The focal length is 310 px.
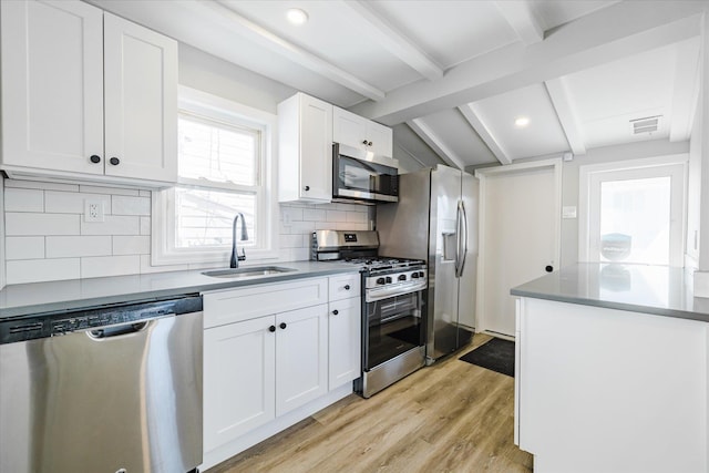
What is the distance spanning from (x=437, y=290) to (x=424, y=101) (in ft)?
5.54

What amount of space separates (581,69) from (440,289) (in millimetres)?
1978

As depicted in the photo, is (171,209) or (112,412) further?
(171,209)

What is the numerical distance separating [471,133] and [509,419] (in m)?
2.68

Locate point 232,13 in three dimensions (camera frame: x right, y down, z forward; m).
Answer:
(-0.70, -1.28, 1.79)

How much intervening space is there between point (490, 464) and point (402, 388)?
91cm

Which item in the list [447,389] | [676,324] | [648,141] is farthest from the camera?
[648,141]

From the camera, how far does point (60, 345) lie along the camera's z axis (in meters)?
1.19

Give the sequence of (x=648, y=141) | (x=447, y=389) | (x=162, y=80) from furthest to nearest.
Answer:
(x=648, y=141) → (x=447, y=389) → (x=162, y=80)

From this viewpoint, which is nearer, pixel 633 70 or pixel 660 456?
pixel 660 456

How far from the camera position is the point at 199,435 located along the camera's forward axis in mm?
1564

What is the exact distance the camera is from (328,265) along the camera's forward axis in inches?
96.4

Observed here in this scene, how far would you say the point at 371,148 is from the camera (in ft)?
9.67

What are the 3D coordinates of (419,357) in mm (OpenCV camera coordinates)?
(596, 1110, 2859)

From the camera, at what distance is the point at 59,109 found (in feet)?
4.68

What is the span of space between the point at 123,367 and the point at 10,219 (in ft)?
3.24

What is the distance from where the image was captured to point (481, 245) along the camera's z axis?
3.98 m

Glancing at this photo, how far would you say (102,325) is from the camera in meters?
1.27

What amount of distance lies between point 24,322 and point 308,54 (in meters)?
2.11

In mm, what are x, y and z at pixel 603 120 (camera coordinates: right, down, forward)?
(2234, -1045, 2793)

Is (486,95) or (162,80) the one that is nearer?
(162,80)

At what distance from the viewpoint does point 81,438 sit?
1.25 metres

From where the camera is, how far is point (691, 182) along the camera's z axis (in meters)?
2.48
